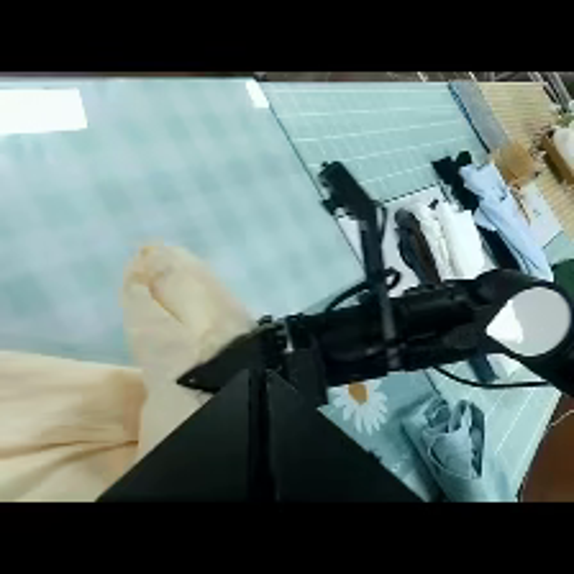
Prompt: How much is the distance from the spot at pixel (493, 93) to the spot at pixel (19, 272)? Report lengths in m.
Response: The distance is about 1.920 m.

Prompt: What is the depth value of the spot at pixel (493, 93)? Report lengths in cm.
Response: Roughly 207.2 cm.

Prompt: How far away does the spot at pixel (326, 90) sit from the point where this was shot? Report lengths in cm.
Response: Somewhere near 117.5 cm.

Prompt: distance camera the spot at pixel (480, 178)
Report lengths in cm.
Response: Roughly 142.6 cm.

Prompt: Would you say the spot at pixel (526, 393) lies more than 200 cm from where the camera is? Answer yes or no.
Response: no

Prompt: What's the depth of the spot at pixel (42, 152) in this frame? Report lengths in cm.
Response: 64.3 cm from the camera.

